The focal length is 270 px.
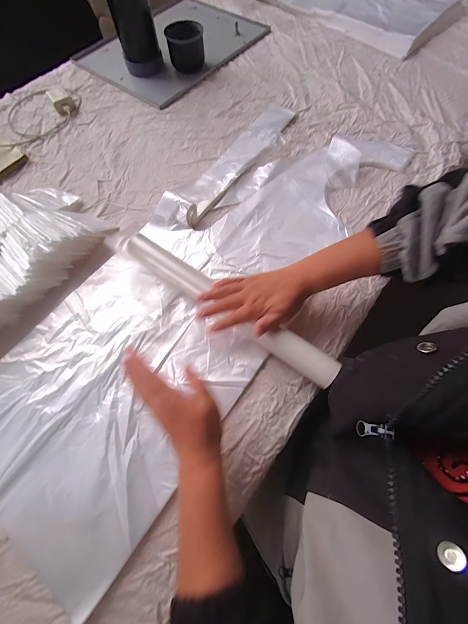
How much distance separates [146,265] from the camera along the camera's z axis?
430mm

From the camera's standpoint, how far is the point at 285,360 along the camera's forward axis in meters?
0.372

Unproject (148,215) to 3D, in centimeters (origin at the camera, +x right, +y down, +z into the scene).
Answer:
(-15.8, -17.9, 50.4)

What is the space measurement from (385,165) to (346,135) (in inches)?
4.39

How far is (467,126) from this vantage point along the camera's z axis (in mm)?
566

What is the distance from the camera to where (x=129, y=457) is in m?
0.343

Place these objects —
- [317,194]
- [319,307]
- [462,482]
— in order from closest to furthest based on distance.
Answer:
[462,482], [319,307], [317,194]

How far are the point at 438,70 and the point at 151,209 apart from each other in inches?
29.31

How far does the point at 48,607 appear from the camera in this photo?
0.950ft

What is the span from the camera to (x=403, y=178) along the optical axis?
1.694ft

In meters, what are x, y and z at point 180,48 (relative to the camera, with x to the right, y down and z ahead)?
(-0.123, -0.612, 0.635)

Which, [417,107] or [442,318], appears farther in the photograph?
[417,107]

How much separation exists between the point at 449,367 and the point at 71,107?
33.32 inches

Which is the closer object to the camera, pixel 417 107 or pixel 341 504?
pixel 341 504

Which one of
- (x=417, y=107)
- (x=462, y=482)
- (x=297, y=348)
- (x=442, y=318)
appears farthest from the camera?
(x=417, y=107)

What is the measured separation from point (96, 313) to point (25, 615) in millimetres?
344

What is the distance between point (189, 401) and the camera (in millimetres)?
292

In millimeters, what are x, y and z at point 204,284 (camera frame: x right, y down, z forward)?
(-44, -40, 409)

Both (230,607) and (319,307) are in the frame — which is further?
(319,307)

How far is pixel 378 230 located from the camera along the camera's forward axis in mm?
342

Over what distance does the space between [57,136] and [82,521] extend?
71.5 cm

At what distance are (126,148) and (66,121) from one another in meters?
0.181

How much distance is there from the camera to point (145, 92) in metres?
0.651
